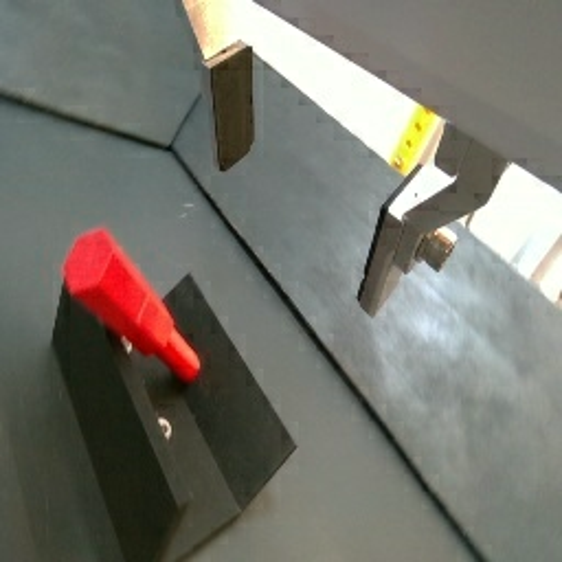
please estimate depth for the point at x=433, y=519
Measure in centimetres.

About 27.5 centimetres

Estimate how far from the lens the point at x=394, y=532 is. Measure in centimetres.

About 24.3 centimetres

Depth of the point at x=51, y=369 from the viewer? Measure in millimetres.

About 188 millimetres

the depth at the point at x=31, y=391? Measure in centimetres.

About 17.5 centimetres

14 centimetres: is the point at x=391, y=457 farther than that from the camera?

Yes

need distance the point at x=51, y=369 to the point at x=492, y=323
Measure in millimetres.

About 374 millimetres

